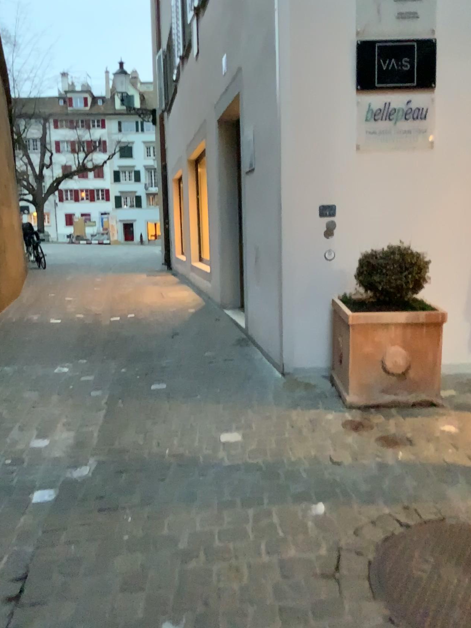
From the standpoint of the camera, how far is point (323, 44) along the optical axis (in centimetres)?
372

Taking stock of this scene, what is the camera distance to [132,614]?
5.85 ft

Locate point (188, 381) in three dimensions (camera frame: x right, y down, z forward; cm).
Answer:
(-32, 45, 399)

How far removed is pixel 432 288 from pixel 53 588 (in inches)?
117

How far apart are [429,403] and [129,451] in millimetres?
1721

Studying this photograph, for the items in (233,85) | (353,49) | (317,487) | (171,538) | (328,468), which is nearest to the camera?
(171,538)

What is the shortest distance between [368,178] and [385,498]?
2.20 metres

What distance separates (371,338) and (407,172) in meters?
1.22

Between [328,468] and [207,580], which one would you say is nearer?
[207,580]

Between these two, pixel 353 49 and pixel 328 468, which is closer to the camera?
pixel 328 468

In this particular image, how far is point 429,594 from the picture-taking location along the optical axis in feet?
6.00

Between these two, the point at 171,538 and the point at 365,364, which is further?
the point at 365,364

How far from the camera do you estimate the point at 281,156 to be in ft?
12.4

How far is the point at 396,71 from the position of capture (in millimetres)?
3765

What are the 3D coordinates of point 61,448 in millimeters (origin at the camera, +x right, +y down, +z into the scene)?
(-873, 676, 3013)

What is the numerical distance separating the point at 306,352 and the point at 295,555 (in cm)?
204

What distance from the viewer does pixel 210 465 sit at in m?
2.75

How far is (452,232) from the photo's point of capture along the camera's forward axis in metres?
3.89

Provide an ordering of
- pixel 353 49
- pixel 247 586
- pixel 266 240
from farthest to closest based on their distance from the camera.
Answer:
pixel 266 240, pixel 353 49, pixel 247 586

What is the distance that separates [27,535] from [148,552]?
0.51m

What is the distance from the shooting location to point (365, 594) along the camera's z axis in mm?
1839

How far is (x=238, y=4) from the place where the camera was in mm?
4615

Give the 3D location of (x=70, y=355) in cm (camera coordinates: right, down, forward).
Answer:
(-129, 33, 467)
